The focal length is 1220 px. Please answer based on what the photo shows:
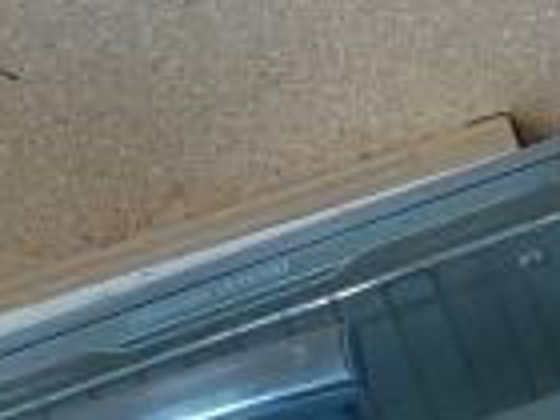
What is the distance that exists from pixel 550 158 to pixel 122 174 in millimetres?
203

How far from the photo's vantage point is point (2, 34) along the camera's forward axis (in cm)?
54.7

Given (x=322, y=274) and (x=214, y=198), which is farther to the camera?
(x=214, y=198)

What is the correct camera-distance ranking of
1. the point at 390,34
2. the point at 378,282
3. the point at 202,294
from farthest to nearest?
the point at 390,34, the point at 202,294, the point at 378,282

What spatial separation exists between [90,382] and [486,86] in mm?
208

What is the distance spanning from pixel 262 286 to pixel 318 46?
128 mm

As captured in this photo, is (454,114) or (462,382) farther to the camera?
(454,114)

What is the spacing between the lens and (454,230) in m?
0.434

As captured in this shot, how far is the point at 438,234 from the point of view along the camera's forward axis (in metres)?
0.436

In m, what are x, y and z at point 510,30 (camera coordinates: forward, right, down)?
(0.522, 0.100, -0.078)

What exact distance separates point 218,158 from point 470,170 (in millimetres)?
131

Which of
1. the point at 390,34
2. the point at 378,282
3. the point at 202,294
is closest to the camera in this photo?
the point at 378,282

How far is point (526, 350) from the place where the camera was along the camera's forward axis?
1.393 ft

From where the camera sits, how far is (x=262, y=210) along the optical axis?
0.530 meters

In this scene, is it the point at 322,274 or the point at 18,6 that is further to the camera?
the point at 18,6

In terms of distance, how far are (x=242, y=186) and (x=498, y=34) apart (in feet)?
0.438

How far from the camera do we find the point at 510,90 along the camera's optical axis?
53.0cm

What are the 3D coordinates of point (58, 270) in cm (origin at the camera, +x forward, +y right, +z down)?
(56.0, -9.7, 2.6)

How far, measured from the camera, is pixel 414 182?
0.485m

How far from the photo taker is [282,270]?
18.02 inches

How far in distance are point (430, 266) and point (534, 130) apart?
140mm

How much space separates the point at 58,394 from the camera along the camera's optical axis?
0.466m

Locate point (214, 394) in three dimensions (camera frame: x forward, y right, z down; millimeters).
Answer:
(306, -16, 45)
